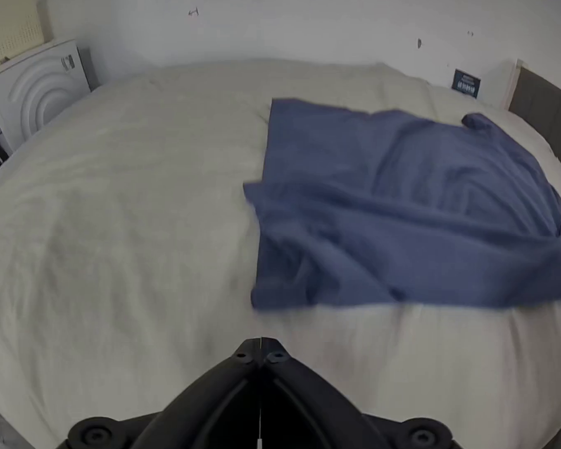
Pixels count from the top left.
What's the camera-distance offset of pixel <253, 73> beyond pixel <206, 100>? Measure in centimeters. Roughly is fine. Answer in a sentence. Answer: The front-to-back separation from pixel <206, 100> back to pixel <253, 73> is 17 cm.
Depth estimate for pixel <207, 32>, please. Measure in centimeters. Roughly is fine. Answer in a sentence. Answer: The distance between the lens and pixel <207, 32> is 78 cm.
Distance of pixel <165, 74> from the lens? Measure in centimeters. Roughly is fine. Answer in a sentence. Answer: Looking through the camera, pixel <165, 74> is about 66 cm away.
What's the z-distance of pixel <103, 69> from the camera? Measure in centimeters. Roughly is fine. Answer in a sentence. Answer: The photo places pixel <103, 69> at a depth of 84 cm.
